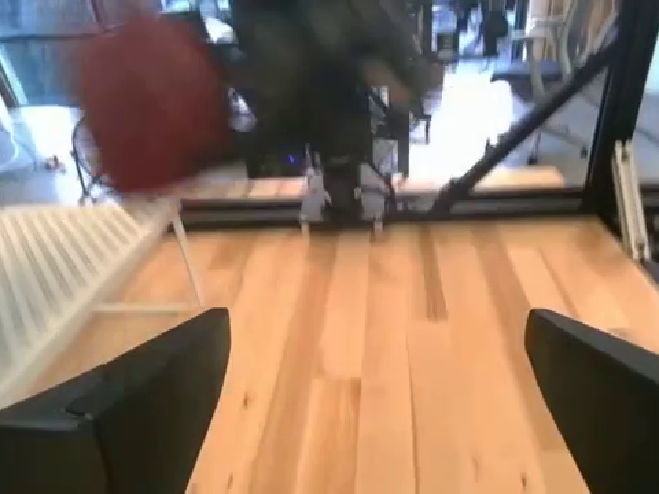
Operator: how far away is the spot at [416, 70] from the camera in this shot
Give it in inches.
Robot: Roughly 7.4 in
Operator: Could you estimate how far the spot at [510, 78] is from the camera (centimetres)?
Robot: Roughly 287.2 cm
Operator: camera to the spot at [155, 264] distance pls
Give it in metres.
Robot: Roughly 0.629 m
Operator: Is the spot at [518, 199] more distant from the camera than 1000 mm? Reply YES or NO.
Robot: NO
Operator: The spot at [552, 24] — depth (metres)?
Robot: Roughly 2.701 m
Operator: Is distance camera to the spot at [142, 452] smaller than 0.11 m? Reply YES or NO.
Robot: YES
